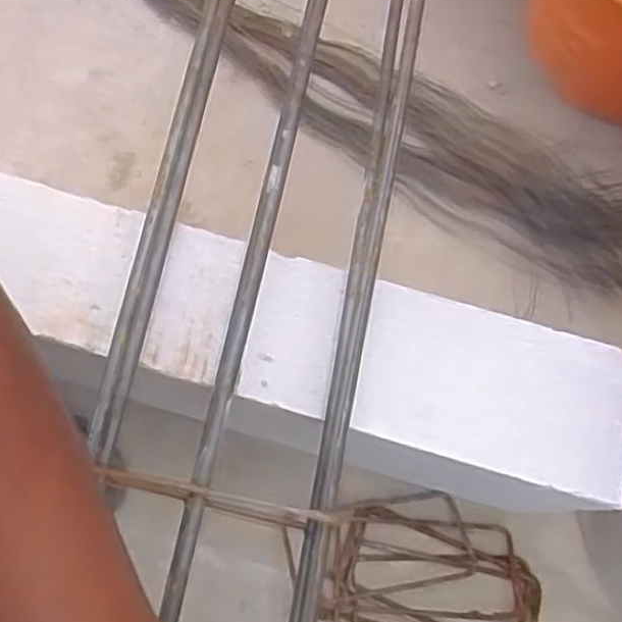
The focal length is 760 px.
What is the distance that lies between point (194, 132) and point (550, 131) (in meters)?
0.428

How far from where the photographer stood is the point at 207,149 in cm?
76.0

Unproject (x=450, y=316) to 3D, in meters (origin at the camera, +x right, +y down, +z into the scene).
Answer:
(0.091, 0.000, 0.524)

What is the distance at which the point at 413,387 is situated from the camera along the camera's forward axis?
0.508m

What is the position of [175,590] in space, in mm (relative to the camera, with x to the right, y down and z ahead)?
(-71, 139, 400)

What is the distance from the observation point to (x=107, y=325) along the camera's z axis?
492 mm

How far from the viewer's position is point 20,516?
0.275 metres

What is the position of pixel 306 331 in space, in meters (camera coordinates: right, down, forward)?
(-0.005, 0.010, 0.507)

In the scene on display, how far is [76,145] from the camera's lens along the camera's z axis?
2.488 feet

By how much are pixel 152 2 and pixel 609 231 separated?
1.767ft

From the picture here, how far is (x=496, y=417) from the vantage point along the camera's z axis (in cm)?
50.9

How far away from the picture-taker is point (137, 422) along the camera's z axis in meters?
0.698

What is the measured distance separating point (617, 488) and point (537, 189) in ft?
1.183

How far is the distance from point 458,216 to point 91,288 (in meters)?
0.407

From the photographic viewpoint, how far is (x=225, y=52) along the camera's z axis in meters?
0.796

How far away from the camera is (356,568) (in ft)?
2.252
